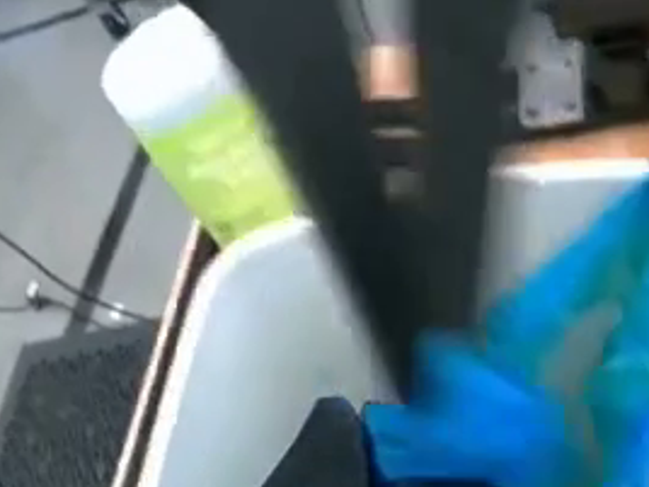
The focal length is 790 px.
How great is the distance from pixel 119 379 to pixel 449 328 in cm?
95.1

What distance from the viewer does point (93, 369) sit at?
1001mm

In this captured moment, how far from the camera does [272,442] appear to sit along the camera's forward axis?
0.325m

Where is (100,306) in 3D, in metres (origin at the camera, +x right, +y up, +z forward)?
(-0.580, -0.164, 2.003)

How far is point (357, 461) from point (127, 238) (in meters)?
2.137

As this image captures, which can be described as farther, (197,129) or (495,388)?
(197,129)

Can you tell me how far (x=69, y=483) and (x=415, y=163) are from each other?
3.028 feet

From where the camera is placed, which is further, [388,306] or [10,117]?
[10,117]

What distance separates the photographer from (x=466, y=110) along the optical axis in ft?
0.240

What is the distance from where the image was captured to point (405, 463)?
82 mm

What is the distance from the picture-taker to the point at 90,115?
105.36 inches

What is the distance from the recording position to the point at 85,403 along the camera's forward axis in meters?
0.965

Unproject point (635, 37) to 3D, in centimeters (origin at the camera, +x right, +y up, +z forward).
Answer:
(23.4, 15.4, 61.1)

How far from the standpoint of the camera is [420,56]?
2.89 inches

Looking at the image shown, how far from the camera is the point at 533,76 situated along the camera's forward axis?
0.698 meters

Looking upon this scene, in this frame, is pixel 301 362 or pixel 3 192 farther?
pixel 3 192

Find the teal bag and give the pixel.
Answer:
(596,386)

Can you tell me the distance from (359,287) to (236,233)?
59.1cm
